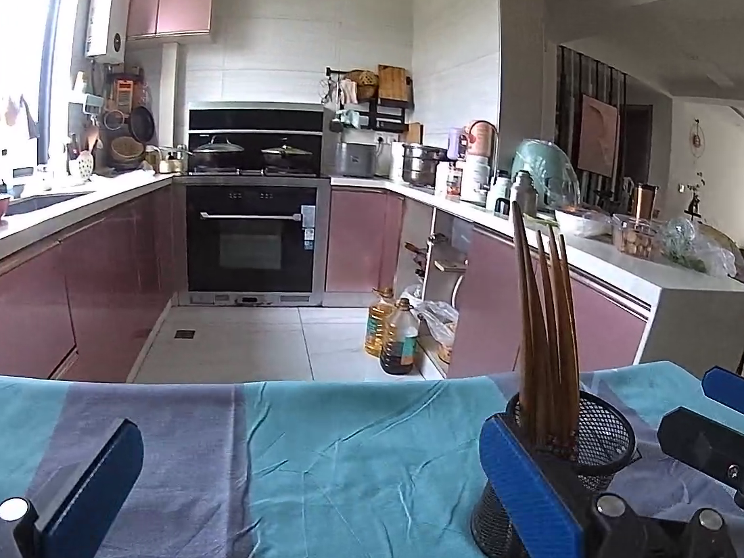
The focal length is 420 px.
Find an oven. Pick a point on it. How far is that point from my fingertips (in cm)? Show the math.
Where the fingertips would meet: pixel (309, 410), depth ≈ 13.1 cm
Oven: pixel (253, 243), depth ≈ 238.0 cm
Ahead = object depth - fingertip depth = 238.0 - 13.1 = 224.9 cm
Right of the fingertips ≈ -32.7 cm
Down from the fingertips ≈ -37.0 cm
Total distance = √(ahead² + right² + down²) = √(224.9² + (-32.7)² + (-37.0)²) = 230.3 cm
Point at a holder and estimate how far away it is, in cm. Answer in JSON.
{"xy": [500, 531], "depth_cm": 21.2}
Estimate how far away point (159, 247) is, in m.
2.120
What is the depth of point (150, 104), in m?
2.469
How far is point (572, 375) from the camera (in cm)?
23.0
